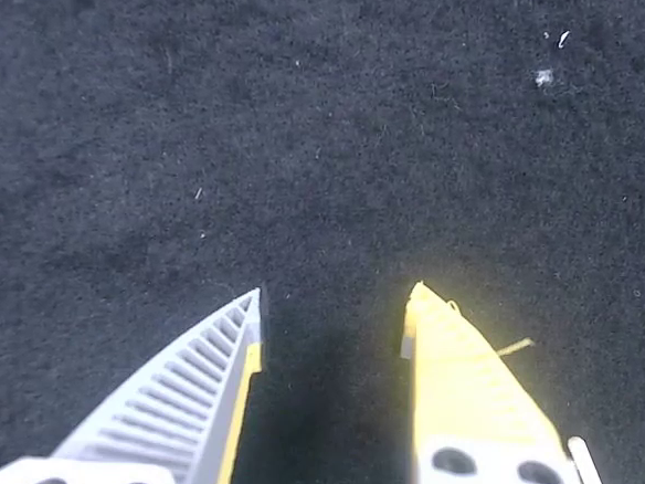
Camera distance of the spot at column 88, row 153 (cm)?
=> Approx. 12.9 centimeters
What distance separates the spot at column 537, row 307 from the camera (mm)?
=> Approx. 173 millimeters
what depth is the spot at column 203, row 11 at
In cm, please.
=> Approx. 13.9 centimeters
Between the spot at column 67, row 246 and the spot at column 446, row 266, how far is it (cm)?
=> Approx. 11.0 centimeters
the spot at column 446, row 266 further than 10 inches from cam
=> No
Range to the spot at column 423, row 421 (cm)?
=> Approx. 8.7 centimeters
